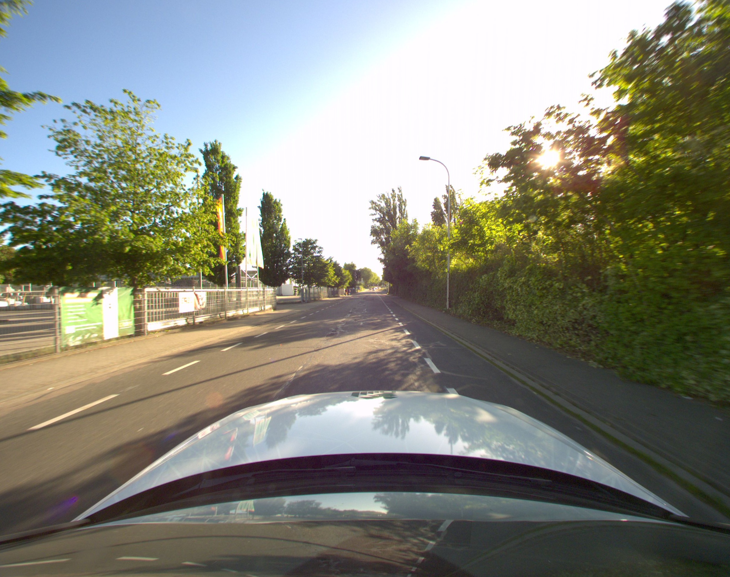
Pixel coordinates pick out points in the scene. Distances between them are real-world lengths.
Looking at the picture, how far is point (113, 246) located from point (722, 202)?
12505 mm

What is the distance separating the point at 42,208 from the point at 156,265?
2.78m

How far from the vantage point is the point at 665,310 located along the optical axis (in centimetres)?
426

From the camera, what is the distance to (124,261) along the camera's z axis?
350 inches

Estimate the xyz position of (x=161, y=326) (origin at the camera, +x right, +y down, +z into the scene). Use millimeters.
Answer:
(-7702, 1459, 10077)

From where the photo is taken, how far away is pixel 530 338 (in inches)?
283

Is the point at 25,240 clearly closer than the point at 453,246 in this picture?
Yes

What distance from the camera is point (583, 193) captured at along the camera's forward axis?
453 centimetres

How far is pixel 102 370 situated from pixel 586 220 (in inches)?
399

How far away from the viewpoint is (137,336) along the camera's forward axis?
8.75 metres

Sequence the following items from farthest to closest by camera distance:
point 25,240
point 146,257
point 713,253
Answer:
point 146,257 → point 25,240 → point 713,253

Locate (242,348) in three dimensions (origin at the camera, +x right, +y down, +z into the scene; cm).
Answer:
(-347, 165, 739)

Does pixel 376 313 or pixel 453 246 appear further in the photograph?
pixel 376 313

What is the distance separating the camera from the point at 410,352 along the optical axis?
6378 mm

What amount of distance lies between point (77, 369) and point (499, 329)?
10.8 metres

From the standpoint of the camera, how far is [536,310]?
7239 mm

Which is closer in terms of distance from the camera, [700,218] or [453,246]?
[700,218]

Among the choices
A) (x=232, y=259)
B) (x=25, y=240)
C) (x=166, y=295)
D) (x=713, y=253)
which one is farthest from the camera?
(x=232, y=259)

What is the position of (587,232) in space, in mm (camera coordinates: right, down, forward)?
(4260, -1048, 5354)

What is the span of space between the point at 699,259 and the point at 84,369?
1056 centimetres

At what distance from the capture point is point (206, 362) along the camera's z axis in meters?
5.95

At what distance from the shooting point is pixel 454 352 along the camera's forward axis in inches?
251

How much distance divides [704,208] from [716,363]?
6.43 feet
